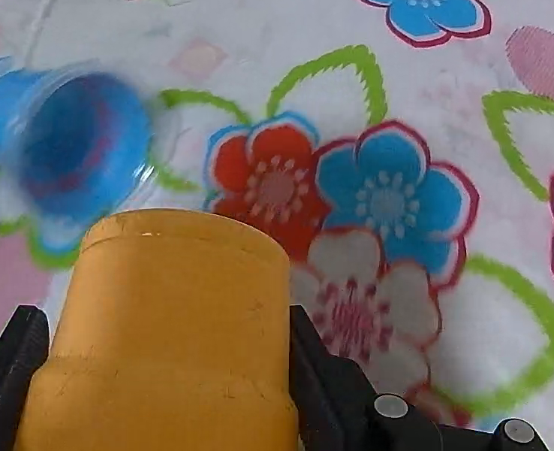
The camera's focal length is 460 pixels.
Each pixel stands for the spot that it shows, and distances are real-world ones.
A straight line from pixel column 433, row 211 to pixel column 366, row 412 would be 0.125 metres long.
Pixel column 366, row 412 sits 0.081 metres from the camera.
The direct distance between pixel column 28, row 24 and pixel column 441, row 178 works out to 0.311 metres.
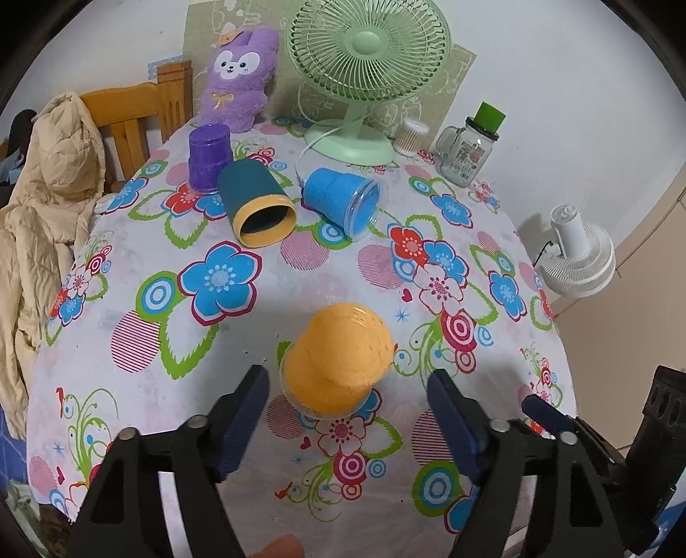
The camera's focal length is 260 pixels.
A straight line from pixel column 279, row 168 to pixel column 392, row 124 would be 0.314 metres long.
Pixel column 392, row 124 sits 0.492 metres from the camera.
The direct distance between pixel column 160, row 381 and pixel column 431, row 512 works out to 0.261 metres.
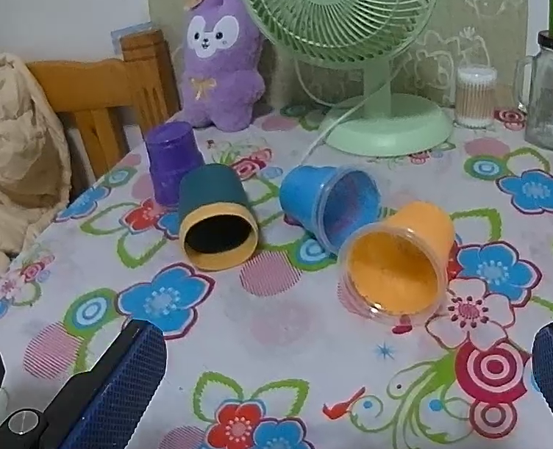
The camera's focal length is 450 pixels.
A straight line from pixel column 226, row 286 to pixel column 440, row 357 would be 0.181 metres long.
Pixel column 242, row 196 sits 0.404 metres from the camera.
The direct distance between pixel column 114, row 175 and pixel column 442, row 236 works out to 0.441 metres.
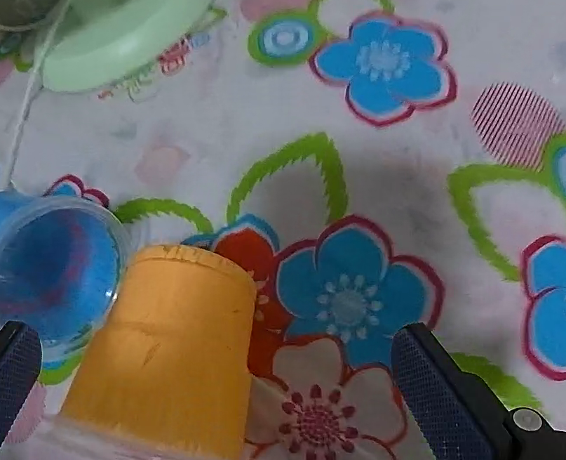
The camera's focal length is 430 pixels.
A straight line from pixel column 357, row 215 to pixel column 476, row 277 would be 0.062 metres long.
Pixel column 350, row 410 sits 0.161 metres from the camera.
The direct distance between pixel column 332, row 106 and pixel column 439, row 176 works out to 0.071 metres.
